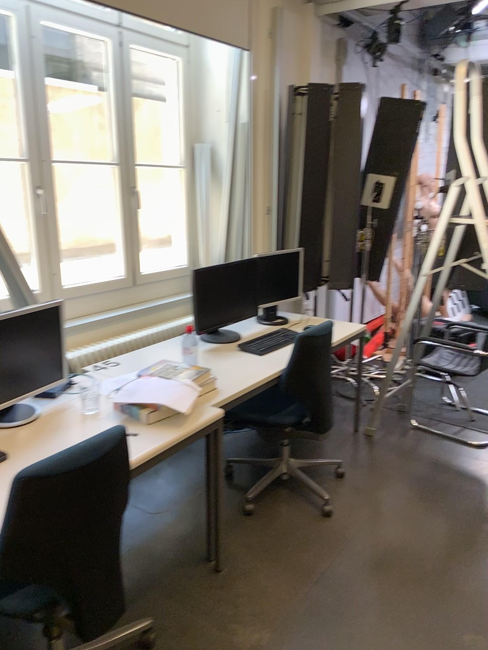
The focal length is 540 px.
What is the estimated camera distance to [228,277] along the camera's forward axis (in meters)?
3.07

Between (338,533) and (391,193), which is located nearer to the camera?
(338,533)

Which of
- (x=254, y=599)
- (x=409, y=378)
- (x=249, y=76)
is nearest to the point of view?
(x=254, y=599)

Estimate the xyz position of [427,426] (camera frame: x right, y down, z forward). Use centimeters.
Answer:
(125, 74, 367)

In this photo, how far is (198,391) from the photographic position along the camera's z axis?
2.28 metres

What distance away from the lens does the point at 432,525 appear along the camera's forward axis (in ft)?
8.52

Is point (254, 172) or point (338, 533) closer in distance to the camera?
point (338, 533)

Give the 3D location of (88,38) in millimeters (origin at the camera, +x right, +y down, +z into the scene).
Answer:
(-864, -1572, 3031)

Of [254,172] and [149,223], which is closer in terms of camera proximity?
[254,172]

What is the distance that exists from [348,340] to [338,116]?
1.47 metres

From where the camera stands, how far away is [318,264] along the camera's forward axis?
3721mm

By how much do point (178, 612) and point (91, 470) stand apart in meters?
0.99

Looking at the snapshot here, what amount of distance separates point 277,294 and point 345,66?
214cm

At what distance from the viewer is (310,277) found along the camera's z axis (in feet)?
12.2

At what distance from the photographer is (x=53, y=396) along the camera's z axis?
7.11 ft

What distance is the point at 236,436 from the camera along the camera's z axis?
344cm

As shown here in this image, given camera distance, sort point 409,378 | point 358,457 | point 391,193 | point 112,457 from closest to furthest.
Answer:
1. point 112,457
2. point 358,457
3. point 409,378
4. point 391,193

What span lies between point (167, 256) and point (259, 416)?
1.70 meters

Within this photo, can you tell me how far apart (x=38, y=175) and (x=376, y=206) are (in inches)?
93.4

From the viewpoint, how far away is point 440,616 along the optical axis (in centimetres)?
206

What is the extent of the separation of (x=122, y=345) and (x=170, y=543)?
125 centimetres

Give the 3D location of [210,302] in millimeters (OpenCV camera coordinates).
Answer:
(-178, -87, 2996)

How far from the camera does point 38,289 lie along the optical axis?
118 inches
